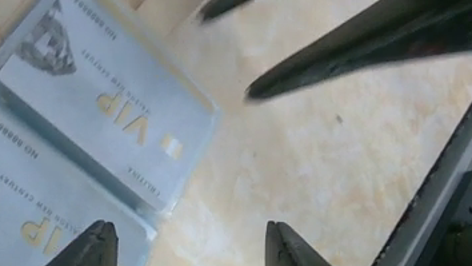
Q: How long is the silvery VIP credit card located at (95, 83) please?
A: Around 94 mm, longest side.
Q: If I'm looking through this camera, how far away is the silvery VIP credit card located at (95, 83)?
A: 231 mm or so.
